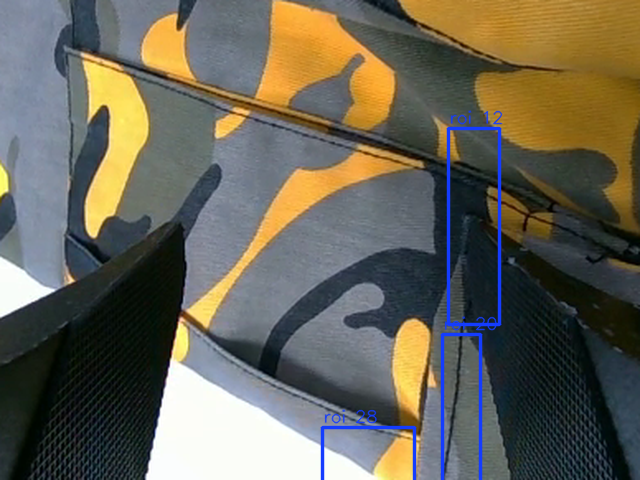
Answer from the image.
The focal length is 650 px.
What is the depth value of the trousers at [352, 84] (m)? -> 0.169 m
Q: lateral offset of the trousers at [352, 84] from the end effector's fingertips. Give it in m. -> right: 0.007 m
